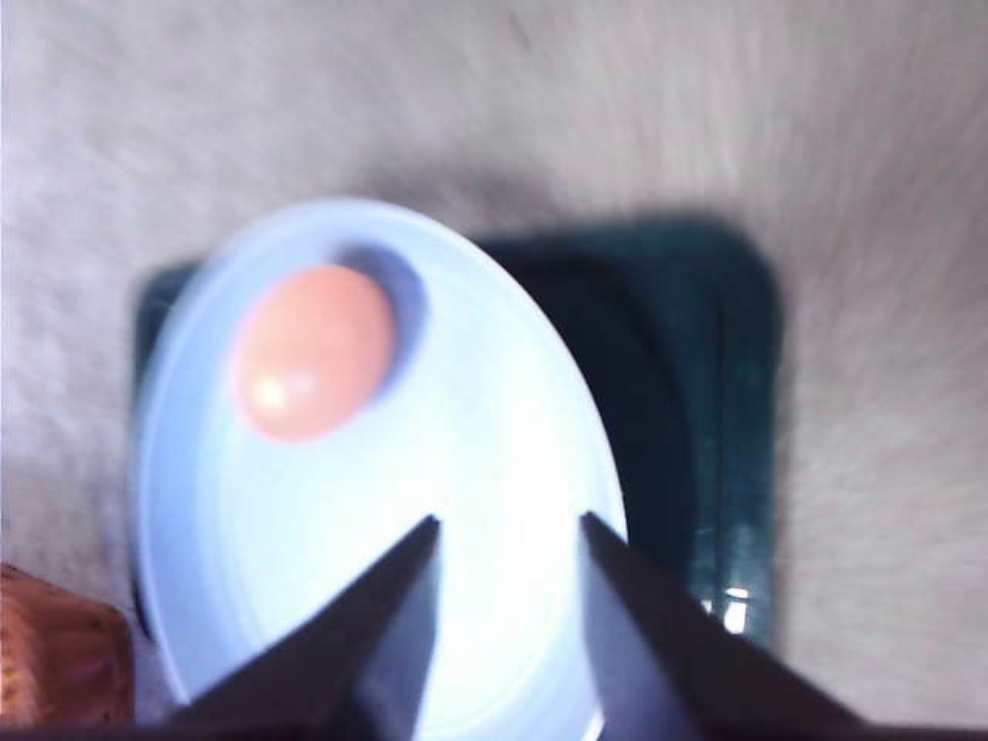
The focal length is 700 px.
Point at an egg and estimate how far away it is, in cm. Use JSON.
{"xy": [314, 346], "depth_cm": 21.5}
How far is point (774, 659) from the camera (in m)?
0.078
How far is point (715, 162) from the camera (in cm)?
17.9
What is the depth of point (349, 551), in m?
0.239
